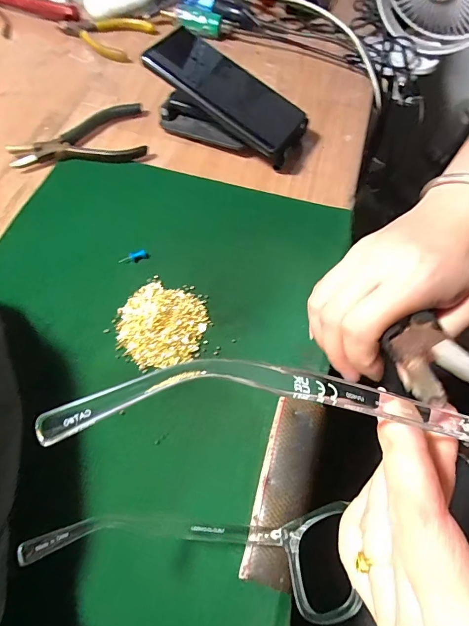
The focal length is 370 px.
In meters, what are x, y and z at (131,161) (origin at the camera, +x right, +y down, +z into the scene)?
(-0.108, -0.159, 0.393)

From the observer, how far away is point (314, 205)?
370mm

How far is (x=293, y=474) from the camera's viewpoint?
0.826 feet

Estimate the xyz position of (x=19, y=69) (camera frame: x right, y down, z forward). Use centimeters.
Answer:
(-26.9, -30.3, 46.6)

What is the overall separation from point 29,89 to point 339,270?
462mm

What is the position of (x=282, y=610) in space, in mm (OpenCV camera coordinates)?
(29, 179, 225)

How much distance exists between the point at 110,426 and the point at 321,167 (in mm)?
326

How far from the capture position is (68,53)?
47.5cm

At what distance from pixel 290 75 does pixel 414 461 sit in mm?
500

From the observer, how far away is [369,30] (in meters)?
0.49

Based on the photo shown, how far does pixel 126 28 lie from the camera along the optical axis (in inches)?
19.96

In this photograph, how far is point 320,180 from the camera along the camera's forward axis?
39.0 centimetres

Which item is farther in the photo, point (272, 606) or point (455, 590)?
point (272, 606)

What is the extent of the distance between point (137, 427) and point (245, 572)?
116mm

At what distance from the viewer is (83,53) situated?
47.7 cm

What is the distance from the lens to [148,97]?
0.43 m

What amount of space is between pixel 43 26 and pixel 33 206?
0.33 m

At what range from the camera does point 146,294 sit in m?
0.32

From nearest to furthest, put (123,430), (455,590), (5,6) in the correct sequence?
(455,590) < (123,430) < (5,6)

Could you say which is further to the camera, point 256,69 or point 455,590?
point 256,69

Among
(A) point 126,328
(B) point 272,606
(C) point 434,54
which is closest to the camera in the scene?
(B) point 272,606

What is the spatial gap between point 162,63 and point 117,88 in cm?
11.0

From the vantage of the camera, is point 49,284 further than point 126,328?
Yes
